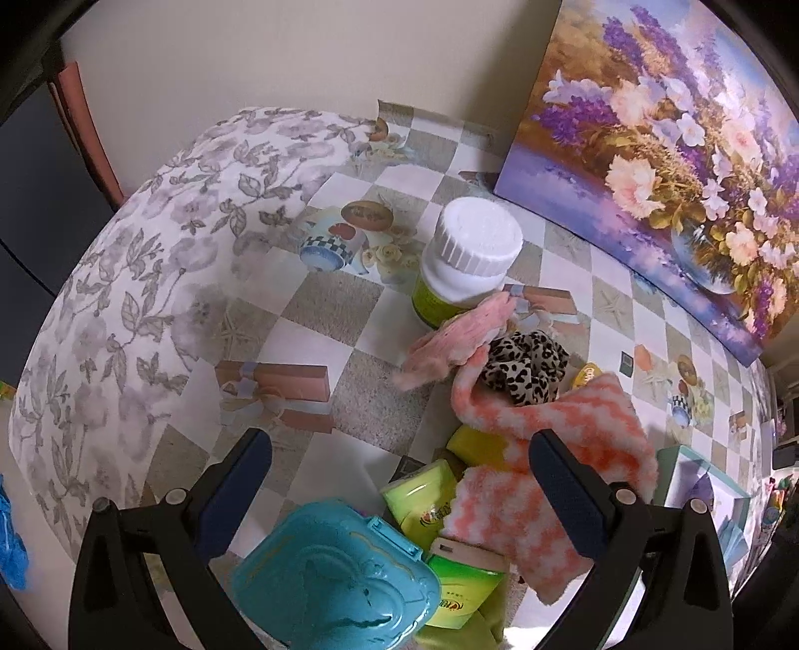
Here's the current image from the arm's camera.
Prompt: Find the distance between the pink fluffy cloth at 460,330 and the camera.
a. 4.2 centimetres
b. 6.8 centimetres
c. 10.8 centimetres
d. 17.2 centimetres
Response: d

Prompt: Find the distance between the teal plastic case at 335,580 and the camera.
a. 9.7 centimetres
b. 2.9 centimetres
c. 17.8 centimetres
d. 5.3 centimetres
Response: a

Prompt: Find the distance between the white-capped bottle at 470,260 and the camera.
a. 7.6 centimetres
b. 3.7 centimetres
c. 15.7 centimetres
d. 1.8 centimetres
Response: c

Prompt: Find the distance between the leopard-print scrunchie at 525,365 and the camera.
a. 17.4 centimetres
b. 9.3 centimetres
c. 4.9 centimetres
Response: a

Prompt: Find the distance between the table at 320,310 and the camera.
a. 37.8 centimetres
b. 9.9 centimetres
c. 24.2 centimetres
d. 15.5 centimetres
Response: c

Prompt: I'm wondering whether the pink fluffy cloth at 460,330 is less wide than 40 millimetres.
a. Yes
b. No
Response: a

